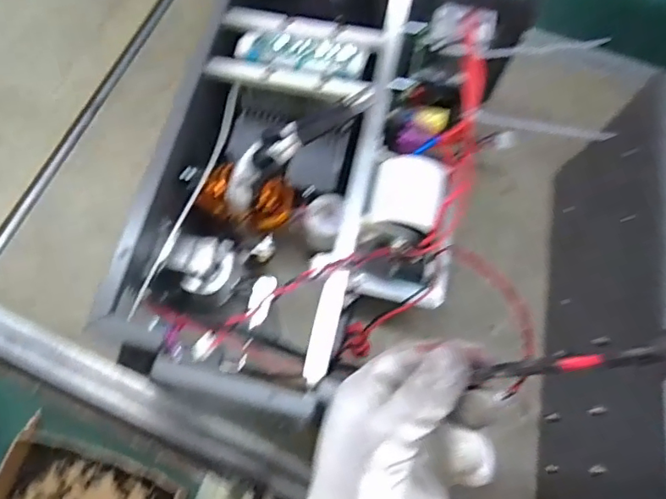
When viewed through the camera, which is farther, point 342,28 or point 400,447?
point 342,28

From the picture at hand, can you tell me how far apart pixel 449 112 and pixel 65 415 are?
19.62 inches

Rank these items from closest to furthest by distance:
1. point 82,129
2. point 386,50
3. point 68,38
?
point 386,50, point 82,129, point 68,38

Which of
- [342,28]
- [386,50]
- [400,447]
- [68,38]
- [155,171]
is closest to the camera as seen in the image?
[400,447]

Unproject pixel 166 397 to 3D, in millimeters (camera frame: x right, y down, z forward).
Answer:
(-179, 158, 557)

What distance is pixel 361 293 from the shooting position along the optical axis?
521 millimetres

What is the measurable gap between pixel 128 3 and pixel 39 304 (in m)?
0.46

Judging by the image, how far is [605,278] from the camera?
0.57 m

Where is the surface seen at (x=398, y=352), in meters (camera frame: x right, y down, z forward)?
(0.033, 0.054, 0.291)

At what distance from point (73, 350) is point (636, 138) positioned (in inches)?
23.46

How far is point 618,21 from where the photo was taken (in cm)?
91.3

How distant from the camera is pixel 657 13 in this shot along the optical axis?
34.85 inches

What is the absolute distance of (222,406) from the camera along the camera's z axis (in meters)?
0.56

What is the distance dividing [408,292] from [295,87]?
228 millimetres

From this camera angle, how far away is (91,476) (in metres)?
0.50

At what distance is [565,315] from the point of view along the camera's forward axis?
2.001 ft

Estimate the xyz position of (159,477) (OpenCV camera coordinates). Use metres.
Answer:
(-0.161, 0.211, 0.480)

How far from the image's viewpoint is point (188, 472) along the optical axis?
51.8 centimetres

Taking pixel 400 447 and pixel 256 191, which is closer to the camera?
pixel 400 447

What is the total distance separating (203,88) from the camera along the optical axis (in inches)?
20.94

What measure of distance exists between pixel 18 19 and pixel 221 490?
2.320 feet

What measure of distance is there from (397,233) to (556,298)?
25.0cm

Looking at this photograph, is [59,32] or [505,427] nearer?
[505,427]
